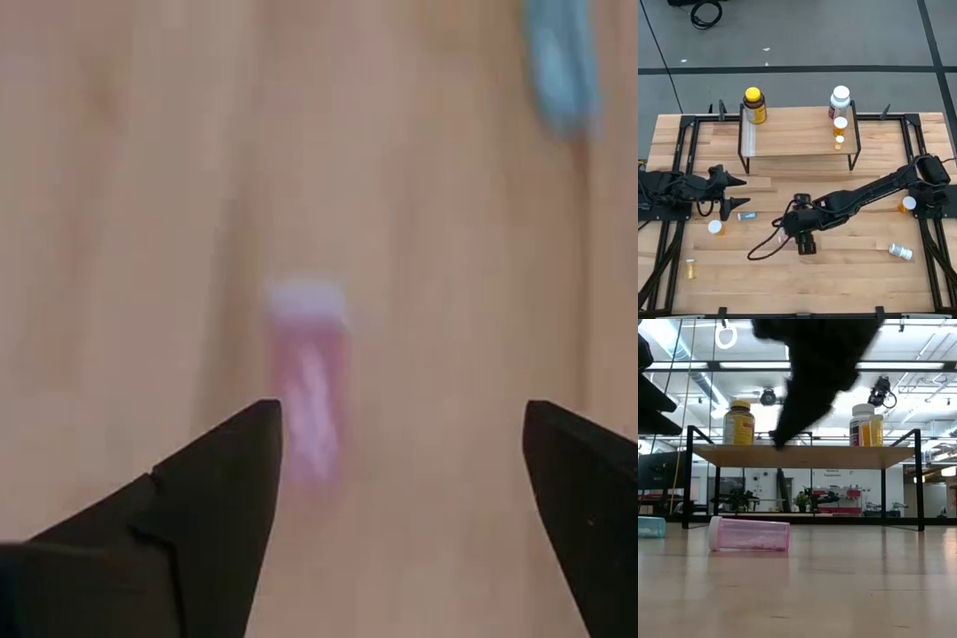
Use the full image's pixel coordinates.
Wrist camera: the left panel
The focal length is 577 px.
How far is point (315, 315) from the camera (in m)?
0.185
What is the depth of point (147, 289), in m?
0.205
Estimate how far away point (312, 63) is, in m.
0.228
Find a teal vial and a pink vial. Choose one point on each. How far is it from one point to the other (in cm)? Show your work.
Teal vial: pixel (561, 66), depth ≈ 22.2 cm
Pink vial: pixel (309, 383), depth ≈ 19.9 cm
Offset across the image ≈ 15.4 cm
Depth offset = 22.2 − 19.9 = 2.3 cm
Distance = √(offset across the image² + depth offset²) = √(15.4² + 2.3²) = 15.6 cm
